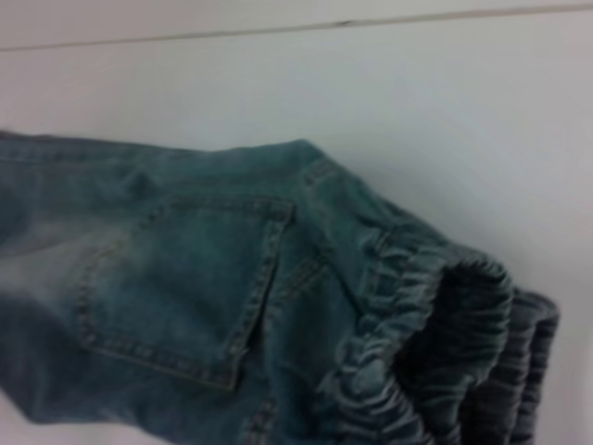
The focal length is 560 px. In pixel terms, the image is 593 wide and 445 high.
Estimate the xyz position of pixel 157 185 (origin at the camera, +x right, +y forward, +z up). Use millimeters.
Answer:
(-99, 387, 26)

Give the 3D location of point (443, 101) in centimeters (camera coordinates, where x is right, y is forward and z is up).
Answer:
(8.4, 33.7, 7.3)

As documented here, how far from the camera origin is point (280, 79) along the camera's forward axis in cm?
40.2

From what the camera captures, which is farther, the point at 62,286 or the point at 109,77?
the point at 109,77

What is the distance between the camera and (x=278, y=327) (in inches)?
10.92

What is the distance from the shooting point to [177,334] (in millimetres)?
329

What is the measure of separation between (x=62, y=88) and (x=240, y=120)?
0.699 ft

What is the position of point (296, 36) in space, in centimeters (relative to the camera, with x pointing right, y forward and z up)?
(-0.4, 41.1, 13.7)

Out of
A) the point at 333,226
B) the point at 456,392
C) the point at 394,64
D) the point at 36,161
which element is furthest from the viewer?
the point at 36,161

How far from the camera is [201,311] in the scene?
330 millimetres

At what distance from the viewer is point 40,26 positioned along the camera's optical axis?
576 millimetres

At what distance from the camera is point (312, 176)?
309 mm

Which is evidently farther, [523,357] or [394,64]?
[394,64]

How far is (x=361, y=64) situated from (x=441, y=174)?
4.08 inches

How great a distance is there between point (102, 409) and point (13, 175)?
22.7 centimetres

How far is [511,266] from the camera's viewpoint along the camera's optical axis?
28.3 cm

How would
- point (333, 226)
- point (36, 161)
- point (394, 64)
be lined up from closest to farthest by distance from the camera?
point (333, 226)
point (394, 64)
point (36, 161)

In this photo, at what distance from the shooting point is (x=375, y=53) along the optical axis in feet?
1.23

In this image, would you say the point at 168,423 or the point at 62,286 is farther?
the point at 62,286

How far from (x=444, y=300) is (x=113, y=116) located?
33.0 cm

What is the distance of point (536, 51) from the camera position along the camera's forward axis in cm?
32.4

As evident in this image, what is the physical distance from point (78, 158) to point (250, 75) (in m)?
0.15

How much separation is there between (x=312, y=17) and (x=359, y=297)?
0.24m
